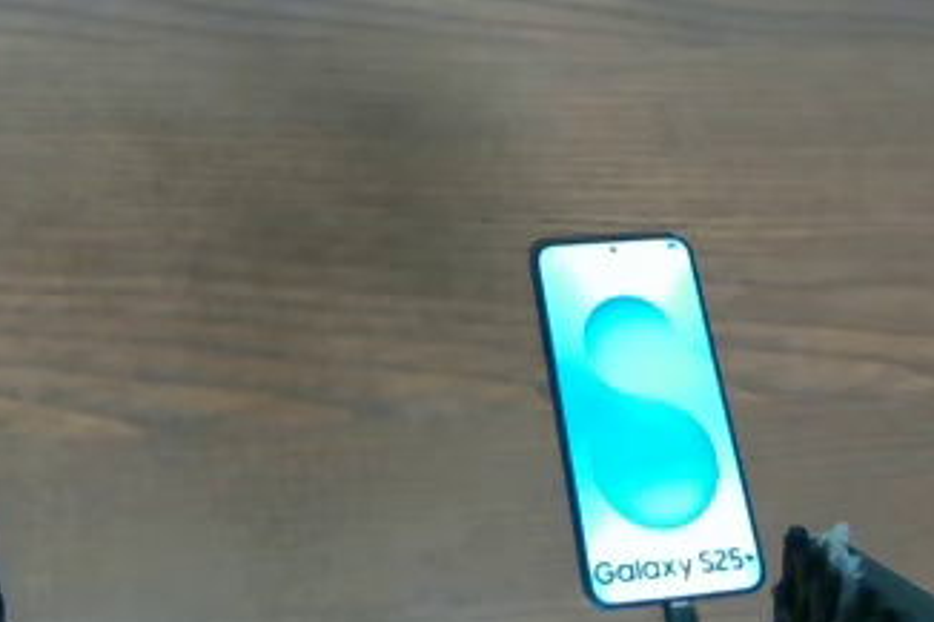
- 490 mm forward along the gripper axis — would that still leave it short of the phone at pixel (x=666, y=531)? Return a boolean.
- False
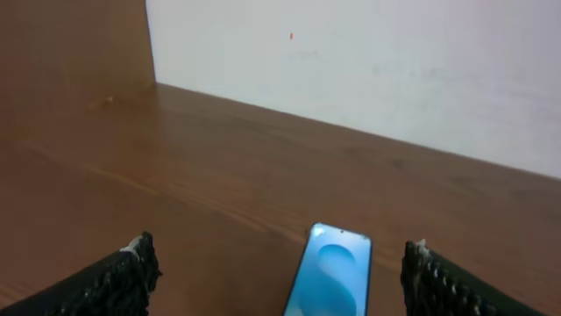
- 290 mm forward along the gripper axis — would that still leave it short of the phone? Return a boolean.
- False
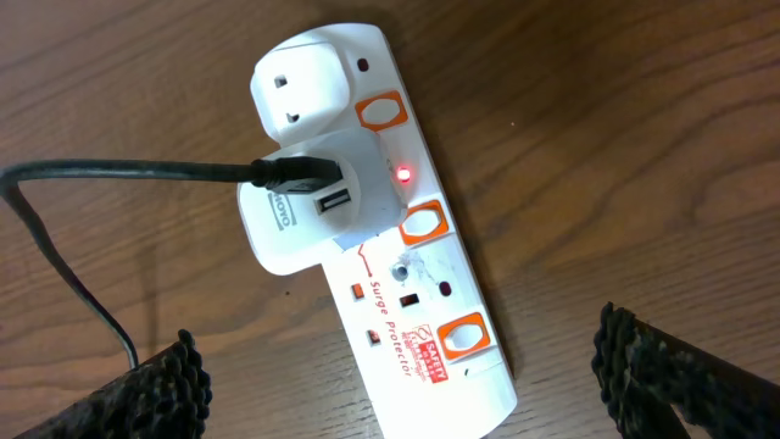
- 200 mm forward along the gripper axis — would that still leave it short of the white adapter at pixel (x=329, y=90)? Return a boolean.
- False
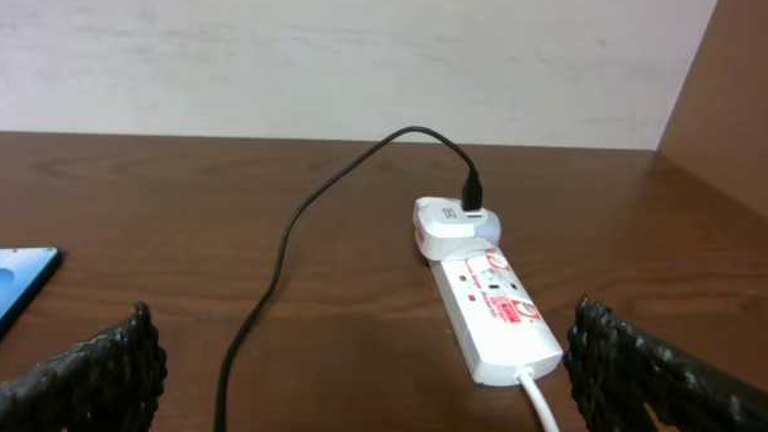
- 100 mm forward along the gripper axis — would that still leave it short of the phone? Return a boolean.
- True
